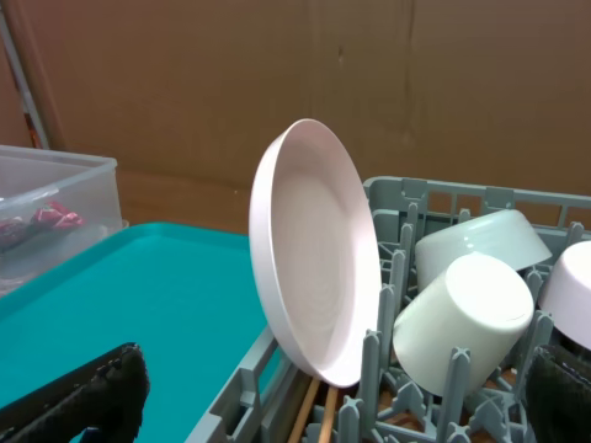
To slide the white cup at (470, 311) to the horizontal centre of the photo, which way should it move, left or right? left
Suppose someone pokes the white cup so it slides right in the picture; does it go away from the centre or toward the centre of the frame? away from the centre
